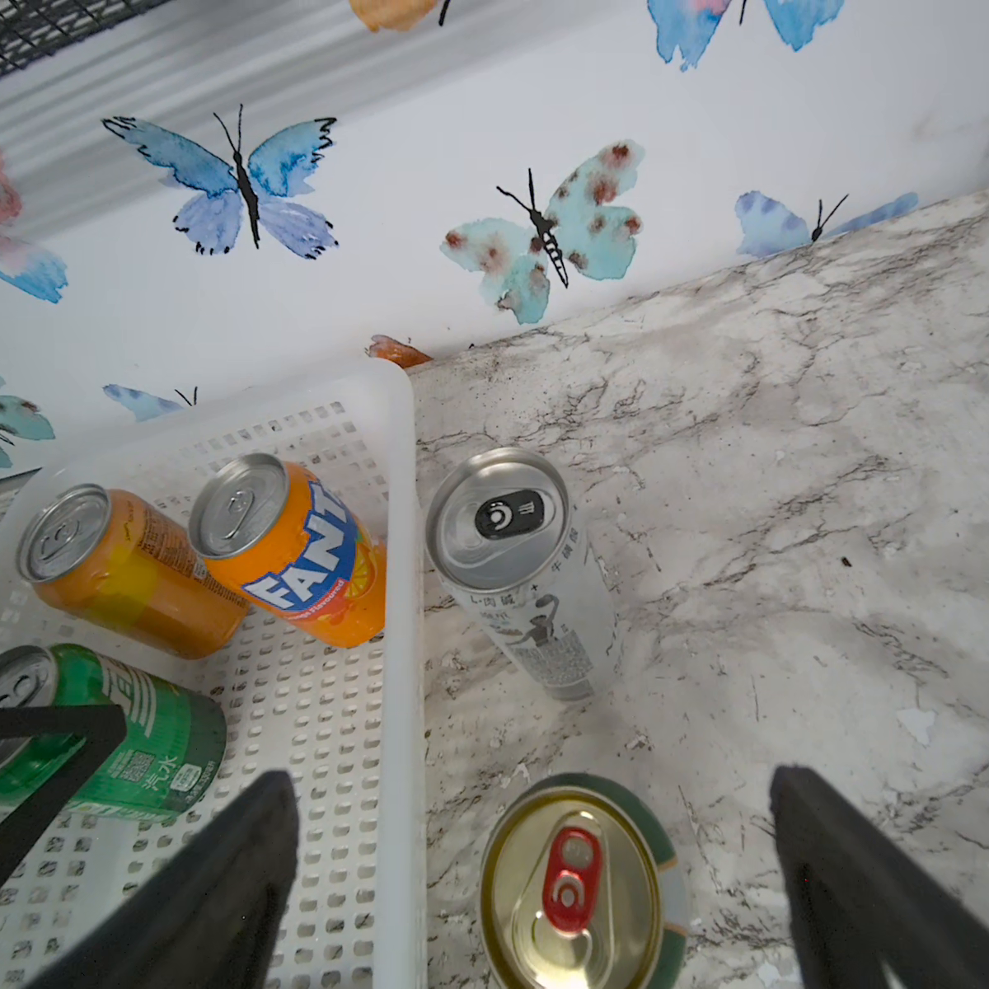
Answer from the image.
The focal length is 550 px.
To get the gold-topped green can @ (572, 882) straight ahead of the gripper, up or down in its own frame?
down
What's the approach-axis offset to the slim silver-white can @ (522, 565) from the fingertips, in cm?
9.1 cm
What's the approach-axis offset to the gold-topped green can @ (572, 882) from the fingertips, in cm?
3.4 cm
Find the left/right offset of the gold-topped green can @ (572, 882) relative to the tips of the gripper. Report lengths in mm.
right: 14 mm
